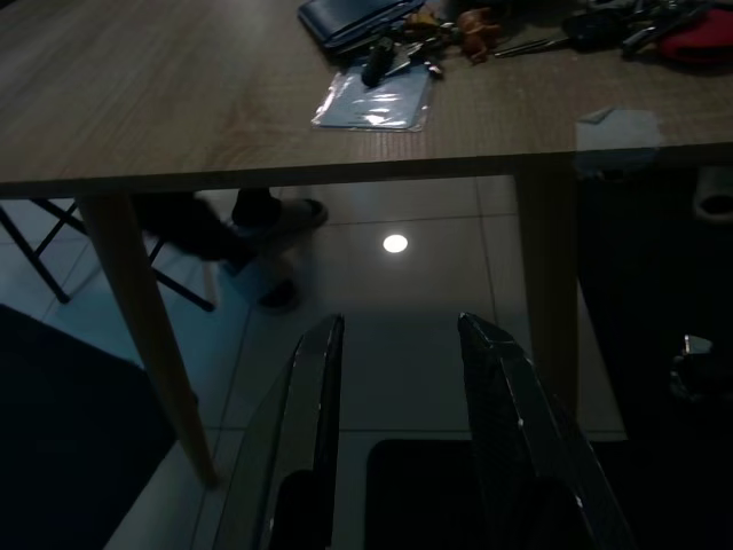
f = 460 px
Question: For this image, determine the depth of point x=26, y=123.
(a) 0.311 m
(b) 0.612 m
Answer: a

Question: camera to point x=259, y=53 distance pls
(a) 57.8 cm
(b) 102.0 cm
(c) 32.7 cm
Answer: c

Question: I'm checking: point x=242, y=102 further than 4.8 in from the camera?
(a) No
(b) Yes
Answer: b

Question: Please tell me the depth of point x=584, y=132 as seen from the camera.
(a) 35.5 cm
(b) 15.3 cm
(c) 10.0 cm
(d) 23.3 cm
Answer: d

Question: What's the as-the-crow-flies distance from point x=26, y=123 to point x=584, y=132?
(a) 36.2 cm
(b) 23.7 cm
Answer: a

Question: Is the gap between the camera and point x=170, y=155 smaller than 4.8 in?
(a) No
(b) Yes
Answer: a

